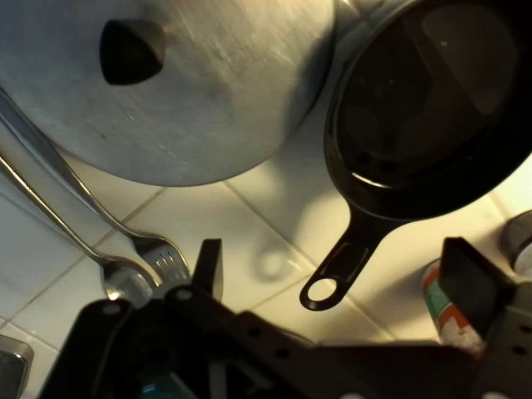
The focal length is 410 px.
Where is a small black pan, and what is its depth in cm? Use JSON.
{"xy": [450, 87], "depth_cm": 18.5}
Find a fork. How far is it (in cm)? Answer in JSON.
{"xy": [155, 248], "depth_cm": 26.3}
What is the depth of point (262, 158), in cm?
19.8
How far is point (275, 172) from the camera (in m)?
0.234
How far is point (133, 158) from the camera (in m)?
0.202
